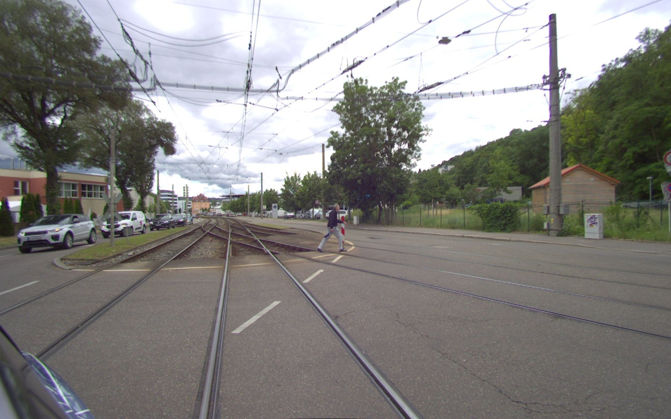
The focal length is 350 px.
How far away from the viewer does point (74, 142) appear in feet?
82.3

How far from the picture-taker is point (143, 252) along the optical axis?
587 inches

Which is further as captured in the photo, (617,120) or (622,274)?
(617,120)

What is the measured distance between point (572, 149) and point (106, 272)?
78925 mm

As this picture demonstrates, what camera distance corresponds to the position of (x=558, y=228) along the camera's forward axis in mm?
17432

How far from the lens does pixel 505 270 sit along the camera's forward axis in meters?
7.98

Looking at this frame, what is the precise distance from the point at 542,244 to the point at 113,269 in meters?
15.4

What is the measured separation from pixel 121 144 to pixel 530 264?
50685 millimetres

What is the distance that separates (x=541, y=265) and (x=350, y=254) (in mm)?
5416

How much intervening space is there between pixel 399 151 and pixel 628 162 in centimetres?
3465

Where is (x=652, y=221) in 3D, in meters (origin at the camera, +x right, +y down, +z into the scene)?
(15.43, 0.61, 16.69)

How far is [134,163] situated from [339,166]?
2470cm

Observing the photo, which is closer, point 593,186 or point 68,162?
point 68,162

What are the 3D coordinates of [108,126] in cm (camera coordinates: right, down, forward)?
(-2543, -915, 3992)

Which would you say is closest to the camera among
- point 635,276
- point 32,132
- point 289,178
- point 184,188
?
point 635,276

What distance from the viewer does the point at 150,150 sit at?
4654 centimetres

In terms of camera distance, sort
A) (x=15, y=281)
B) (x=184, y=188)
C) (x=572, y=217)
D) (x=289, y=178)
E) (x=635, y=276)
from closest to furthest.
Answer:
(x=635, y=276) → (x=15, y=281) → (x=572, y=217) → (x=184, y=188) → (x=289, y=178)

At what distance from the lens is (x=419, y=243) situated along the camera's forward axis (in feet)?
47.7

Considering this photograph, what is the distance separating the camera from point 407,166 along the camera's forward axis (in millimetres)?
33098

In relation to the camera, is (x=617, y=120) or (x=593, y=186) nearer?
(x=593, y=186)

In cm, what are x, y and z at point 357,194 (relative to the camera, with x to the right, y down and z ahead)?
(305, -149, 3918)

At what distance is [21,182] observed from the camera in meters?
41.8

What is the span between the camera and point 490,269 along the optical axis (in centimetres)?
824
